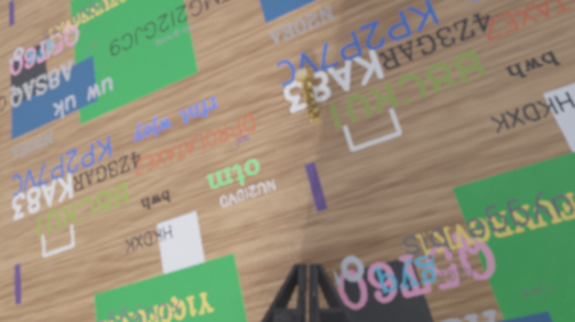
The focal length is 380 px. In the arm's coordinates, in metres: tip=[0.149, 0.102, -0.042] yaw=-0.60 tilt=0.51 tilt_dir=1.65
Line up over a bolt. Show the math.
Bolt: pixel (308, 93)
Going straight down, the gripper lands at: (311, 270)
Offset right in the picture ≈ 0.000 m
Offset up in the picture ≈ 0.074 m
Picture right, in the arm's axes = (cos(yaw), sin(yaw)) = (cos(-0.60), sin(-0.60)) = (0.825, -0.565)
Picture up, in the arm's axes = (-sin(yaw), cos(yaw)) = (0.565, 0.825)
Move = offset right × picture right + offset up × picture up = 0.000 × (0.825, -0.565) + 0.074 × (0.565, 0.825) = (0.042, 0.061) m
Target = tip + move = (0.149, 0.102) + (0.042, 0.061) = (0.191, 0.163) m
Length of the move = √(0.042² + 0.061²) = 0.074 m
Already lined up (within 0.02 m)? 0.074 ≥ 0.02, so no
